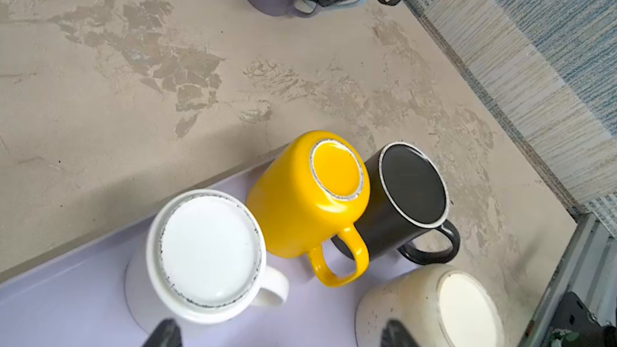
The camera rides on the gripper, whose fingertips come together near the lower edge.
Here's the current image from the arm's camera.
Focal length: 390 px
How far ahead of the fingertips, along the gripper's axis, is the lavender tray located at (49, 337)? 11.2 cm
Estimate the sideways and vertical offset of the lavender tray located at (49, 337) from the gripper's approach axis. left by 15.4 cm, down by 15.1 cm
